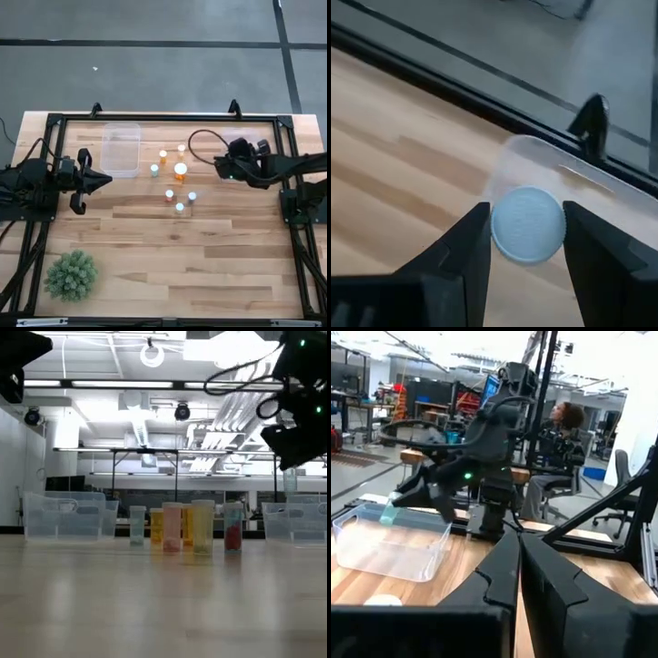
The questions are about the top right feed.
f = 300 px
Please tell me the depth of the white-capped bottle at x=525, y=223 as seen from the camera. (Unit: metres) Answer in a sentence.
In this image, the depth of the white-capped bottle at x=525, y=223 is roughly 0.10m.
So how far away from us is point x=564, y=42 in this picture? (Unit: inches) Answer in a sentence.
In this image, the depth of point x=564, y=42 is roughly 91in.
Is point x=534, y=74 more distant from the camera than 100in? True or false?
false
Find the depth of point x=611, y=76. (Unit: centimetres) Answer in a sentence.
Measured from the camera, point x=611, y=76 is 220cm away.
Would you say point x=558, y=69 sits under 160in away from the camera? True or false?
true
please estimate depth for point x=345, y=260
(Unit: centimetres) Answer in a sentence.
Point x=345, y=260 lies at roughly 21cm from the camera.
